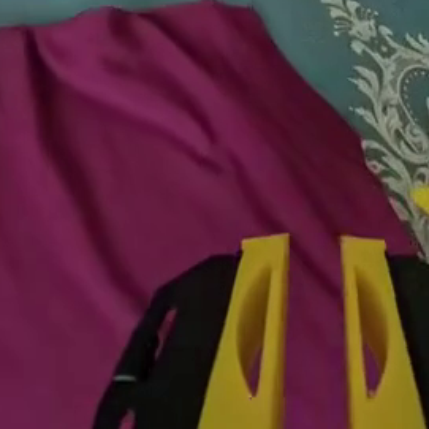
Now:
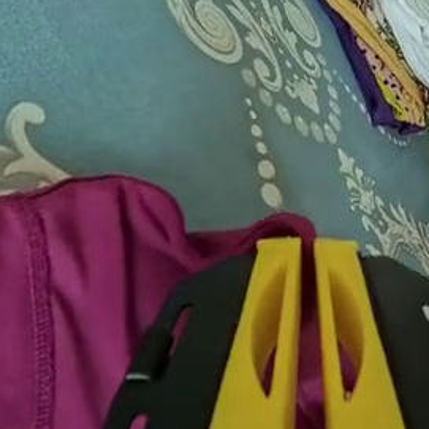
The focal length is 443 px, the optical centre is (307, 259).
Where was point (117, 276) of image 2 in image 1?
[22, 94]
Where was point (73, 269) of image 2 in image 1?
out of view
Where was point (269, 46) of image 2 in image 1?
out of view
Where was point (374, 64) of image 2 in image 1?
out of view
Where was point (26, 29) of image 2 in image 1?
out of view
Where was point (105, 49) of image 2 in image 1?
out of view
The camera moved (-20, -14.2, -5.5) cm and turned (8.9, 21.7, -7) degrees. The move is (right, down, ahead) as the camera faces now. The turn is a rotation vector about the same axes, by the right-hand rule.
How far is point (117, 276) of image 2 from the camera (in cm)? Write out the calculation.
In image 1: (22, 94)
Lens distortion: too large to triangulate
Depth: about 28.0 cm
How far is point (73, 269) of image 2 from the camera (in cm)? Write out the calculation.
In image 1: out of view, so can't triangulate
Depth: about 25.0 cm
